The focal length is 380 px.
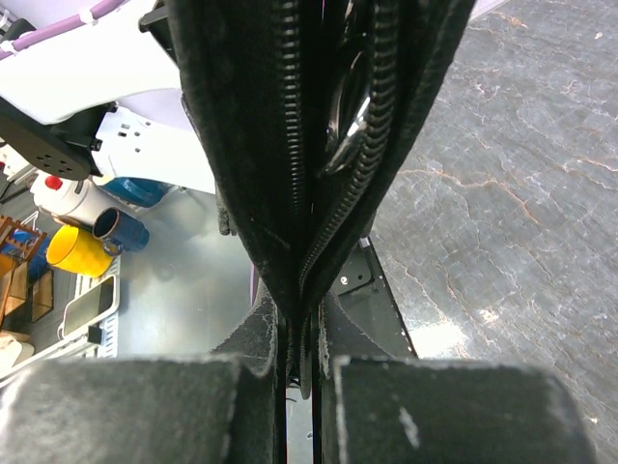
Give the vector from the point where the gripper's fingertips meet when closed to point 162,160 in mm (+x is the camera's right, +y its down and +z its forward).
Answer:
(-148, -96, 242)

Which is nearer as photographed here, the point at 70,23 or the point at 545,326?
the point at 70,23

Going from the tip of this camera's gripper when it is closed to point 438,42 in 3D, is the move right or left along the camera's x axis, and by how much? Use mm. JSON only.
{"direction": "right", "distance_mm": 21}

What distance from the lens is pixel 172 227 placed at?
0.714 m

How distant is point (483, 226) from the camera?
450 mm

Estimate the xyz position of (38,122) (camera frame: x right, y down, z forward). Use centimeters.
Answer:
(-24.3, -10.0, 33.7)

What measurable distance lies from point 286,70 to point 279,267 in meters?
0.042

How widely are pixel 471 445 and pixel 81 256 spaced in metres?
0.790

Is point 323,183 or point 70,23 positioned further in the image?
point 70,23

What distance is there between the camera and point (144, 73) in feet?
0.892

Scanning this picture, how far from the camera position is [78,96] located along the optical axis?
0.303 m

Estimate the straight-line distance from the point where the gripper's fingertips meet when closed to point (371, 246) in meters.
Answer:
0.369

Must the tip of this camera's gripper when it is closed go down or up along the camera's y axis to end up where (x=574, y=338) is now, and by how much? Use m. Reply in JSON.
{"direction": "down", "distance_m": 0.082}

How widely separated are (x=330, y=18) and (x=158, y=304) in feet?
2.124

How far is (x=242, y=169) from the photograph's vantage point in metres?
0.070

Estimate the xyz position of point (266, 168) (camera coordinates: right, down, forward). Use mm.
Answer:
(-8, -13, 76)

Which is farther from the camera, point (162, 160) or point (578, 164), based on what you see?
point (578, 164)

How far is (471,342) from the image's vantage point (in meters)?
0.403

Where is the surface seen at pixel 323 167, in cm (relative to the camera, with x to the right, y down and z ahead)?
(0.4, -1.4, 8.2)

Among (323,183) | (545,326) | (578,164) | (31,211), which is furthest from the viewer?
(31,211)

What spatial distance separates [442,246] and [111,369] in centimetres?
46.6

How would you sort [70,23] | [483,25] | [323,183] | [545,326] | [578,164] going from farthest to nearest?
[483,25], [578,164], [545,326], [70,23], [323,183]

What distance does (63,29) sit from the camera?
28.4cm

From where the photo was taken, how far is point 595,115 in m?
0.443

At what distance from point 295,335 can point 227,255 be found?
0.530 metres

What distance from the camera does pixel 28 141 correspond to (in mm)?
347

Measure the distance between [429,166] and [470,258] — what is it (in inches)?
5.72
